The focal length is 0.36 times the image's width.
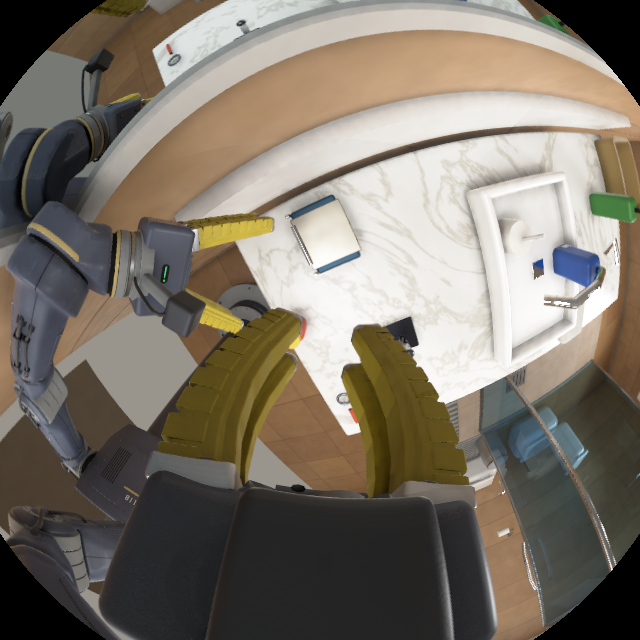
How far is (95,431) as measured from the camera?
1.753 meters

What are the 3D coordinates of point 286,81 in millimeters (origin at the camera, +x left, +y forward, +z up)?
(33, 141, 238)

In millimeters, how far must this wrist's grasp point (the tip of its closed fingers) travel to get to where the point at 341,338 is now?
519

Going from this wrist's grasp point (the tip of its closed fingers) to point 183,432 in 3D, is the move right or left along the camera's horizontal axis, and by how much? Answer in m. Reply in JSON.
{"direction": "left", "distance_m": 0.042}

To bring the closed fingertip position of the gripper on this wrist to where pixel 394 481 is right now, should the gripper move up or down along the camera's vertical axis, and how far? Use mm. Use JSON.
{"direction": "down", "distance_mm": 32}

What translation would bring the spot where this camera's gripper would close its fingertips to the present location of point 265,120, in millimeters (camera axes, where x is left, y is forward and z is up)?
(70, 61, 267)

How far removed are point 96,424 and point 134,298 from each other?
3.530m

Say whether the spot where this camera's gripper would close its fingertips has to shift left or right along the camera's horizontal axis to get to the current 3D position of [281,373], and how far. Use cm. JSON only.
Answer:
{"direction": "left", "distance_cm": 2.5}

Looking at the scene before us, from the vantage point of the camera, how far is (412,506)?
2.6 centimetres

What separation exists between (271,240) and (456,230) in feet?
1.598

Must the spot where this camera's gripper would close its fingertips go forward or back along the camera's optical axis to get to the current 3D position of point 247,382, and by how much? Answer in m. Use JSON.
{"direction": "back", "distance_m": 0.065}

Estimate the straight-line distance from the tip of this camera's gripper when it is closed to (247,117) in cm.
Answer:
26.6

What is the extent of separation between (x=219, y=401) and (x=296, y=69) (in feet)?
0.887

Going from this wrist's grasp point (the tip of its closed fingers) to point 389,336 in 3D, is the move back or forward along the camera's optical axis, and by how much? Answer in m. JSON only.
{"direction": "back", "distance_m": 0.018}

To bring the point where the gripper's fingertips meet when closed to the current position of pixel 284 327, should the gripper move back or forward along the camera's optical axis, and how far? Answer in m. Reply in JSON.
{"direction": "back", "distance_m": 0.024}

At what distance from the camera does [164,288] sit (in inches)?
6.00

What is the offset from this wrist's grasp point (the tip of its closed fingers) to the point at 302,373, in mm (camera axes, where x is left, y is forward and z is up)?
(131, 1531, -375)

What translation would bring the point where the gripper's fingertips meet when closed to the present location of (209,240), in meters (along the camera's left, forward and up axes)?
(0.113, 0.060, 0.100)

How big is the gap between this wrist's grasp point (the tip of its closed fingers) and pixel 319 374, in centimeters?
59.4

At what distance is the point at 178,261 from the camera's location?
7.27 inches
